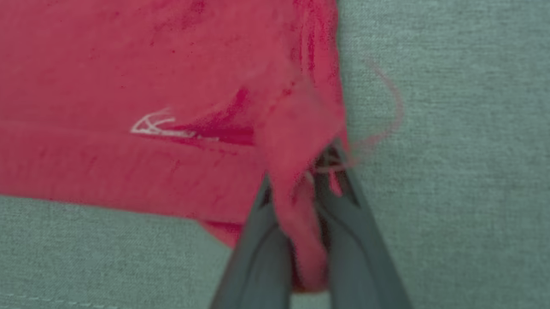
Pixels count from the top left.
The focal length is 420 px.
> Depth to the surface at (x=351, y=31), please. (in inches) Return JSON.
{"answer_in": 6.9}
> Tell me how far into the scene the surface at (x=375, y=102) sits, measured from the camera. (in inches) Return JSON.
{"answer_in": 6.7}
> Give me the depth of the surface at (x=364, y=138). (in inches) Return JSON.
{"answer_in": 6.6}
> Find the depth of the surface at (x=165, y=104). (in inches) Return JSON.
{"answer_in": 7.3}
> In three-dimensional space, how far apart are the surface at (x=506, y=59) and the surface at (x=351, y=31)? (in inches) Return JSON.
{"answer_in": 2.6}
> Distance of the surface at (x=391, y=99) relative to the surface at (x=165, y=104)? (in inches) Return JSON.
{"answer_in": 3.8}
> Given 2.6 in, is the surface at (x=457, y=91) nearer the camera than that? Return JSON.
{"answer": false}
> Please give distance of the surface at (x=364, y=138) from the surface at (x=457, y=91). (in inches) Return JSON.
{"answer_in": 1.7}
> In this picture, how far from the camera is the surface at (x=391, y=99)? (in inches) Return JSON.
{"answer_in": 6.6}
